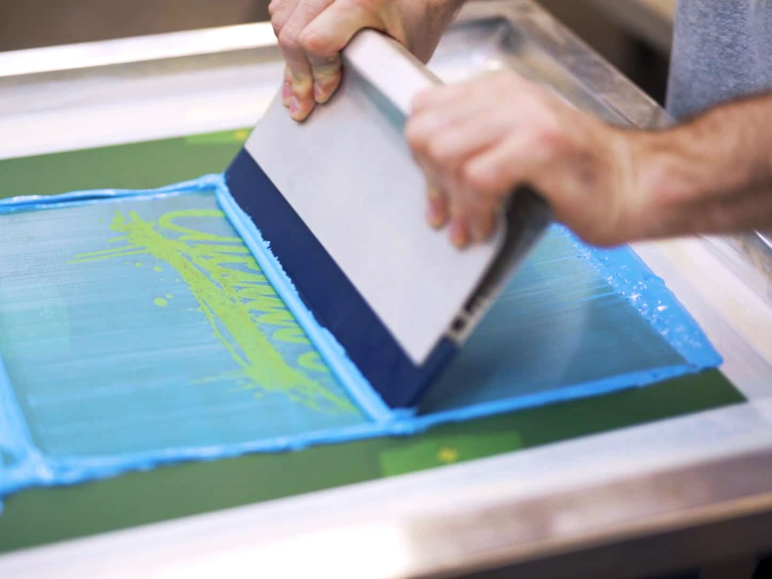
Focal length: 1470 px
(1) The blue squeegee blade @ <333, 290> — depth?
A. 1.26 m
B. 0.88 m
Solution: A.
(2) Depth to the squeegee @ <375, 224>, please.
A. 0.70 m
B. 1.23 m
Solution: B.
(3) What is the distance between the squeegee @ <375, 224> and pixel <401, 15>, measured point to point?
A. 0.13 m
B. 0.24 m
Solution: B.
